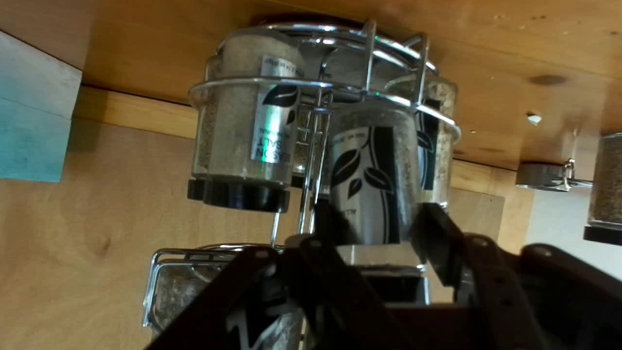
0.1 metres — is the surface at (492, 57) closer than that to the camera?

No

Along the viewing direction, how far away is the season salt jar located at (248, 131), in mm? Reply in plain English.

The season salt jar located at (248, 131) is at a depth of 181 millimetres.

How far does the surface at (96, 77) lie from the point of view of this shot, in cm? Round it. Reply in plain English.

Relative to the camera, the surface at (96, 77) sits at a depth of 41 centimetres.

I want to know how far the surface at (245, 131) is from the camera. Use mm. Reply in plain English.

From the viewpoint of this photo, the surface at (245, 131) is 181 millimetres away.

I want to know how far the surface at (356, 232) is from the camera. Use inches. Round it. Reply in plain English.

The surface at (356, 232) has a depth from the camera of 6 inches.

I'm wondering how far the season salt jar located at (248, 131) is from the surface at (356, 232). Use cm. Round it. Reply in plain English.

The straight-line distance between the surface at (356, 232) and the season salt jar located at (248, 131) is 8 centimetres.

